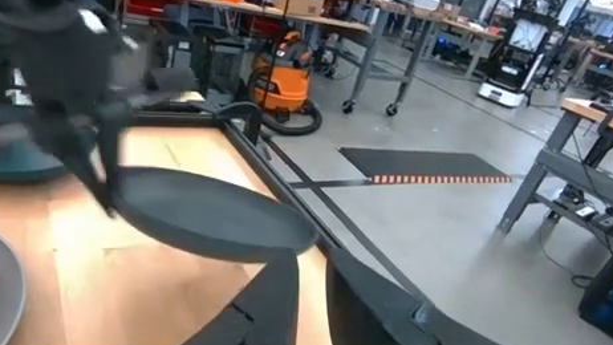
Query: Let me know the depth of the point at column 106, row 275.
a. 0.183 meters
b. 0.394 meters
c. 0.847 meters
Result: b
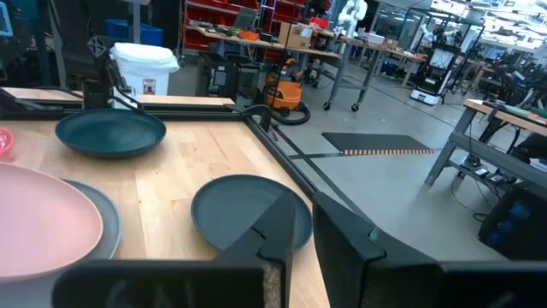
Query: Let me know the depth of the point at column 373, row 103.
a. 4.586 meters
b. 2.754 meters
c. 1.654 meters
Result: a
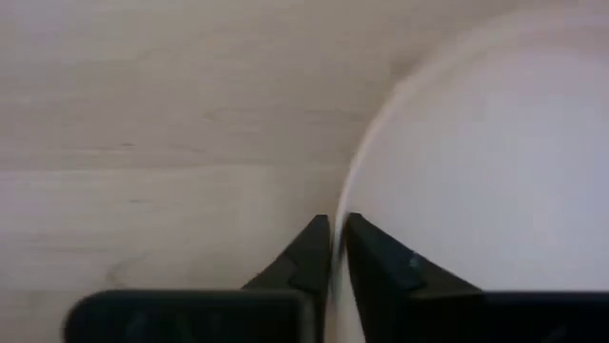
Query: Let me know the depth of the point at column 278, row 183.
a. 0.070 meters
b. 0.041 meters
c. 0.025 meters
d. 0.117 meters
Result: d
